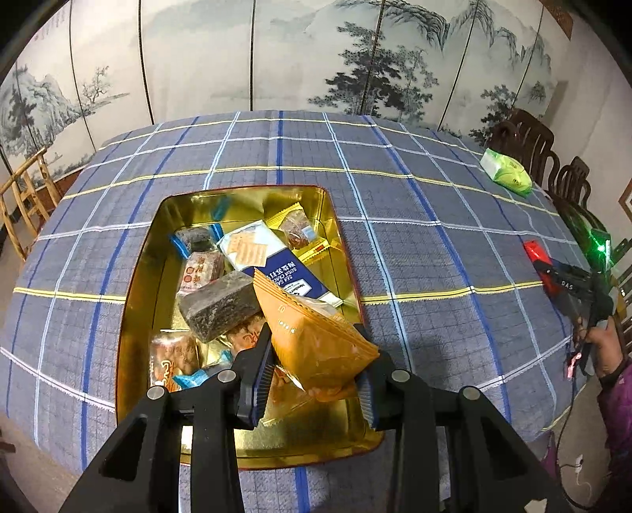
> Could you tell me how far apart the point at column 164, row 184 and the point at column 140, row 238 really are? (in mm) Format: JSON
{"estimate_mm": 111}
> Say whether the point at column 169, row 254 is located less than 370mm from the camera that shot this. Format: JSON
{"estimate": true}
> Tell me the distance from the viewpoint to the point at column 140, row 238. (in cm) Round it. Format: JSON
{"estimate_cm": 24}
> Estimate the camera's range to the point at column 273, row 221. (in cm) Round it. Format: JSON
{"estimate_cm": 25}
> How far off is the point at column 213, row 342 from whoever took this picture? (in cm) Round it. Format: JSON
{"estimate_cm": 19}
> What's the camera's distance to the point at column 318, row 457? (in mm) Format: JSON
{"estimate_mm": 109}
